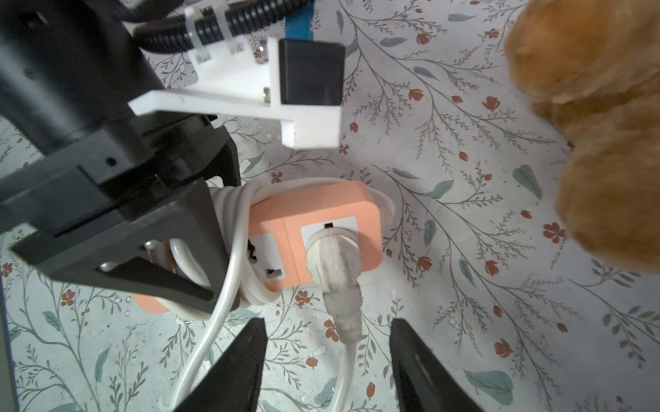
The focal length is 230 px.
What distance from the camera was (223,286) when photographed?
4.55 inches

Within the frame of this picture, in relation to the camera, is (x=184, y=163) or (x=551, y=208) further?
(x=551, y=208)

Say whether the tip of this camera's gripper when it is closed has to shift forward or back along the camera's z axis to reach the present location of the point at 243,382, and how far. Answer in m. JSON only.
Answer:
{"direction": "back", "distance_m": 0.020}

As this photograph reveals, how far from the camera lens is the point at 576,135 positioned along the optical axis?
18.6 cm

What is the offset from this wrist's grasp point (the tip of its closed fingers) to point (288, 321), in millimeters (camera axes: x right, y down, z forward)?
(-34, 48, 108)

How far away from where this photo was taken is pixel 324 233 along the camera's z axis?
0.421 ft

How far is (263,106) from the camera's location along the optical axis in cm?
10.4

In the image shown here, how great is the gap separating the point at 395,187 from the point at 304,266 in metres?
0.128

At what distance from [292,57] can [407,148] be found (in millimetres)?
167

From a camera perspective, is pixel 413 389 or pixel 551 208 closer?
pixel 413 389

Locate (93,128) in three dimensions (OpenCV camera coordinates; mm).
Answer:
(-86, -25, 84)

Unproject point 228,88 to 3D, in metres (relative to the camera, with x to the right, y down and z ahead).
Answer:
(-0.046, -0.049, 0.107)

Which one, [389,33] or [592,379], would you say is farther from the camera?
[389,33]

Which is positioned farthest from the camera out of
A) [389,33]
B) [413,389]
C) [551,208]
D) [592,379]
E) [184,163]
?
[389,33]

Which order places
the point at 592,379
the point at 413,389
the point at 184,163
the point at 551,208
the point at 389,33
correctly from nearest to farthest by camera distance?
the point at 413,389, the point at 184,163, the point at 592,379, the point at 551,208, the point at 389,33

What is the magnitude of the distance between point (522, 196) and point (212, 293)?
0.844 feet

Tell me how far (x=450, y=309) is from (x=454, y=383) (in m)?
0.147

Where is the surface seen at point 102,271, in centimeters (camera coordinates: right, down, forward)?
(-9.3, 2.7, 9.5)

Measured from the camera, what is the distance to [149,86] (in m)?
0.103

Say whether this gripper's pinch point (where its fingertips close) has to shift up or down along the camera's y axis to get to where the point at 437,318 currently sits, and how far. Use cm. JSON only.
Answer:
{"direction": "down", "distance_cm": 3.9}

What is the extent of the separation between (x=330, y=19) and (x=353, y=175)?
20.9 cm

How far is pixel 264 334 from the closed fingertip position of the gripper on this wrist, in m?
0.030

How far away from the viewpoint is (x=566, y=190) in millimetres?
137

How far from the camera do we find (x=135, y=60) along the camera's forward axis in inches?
3.93

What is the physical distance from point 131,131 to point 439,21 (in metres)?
0.335

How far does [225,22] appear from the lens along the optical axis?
96mm

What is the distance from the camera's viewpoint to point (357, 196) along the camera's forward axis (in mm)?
129
